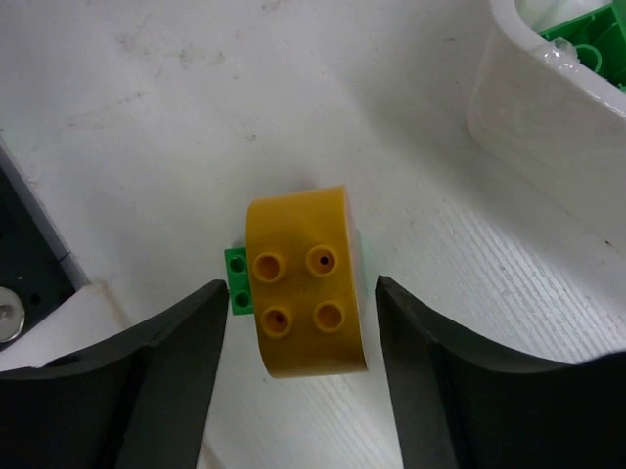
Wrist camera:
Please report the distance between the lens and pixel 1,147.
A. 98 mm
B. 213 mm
B.

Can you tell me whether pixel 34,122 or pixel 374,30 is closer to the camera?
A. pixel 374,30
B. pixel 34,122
A.

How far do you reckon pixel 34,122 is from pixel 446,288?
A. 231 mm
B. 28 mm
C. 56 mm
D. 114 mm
A.

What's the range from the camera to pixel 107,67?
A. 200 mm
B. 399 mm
A.

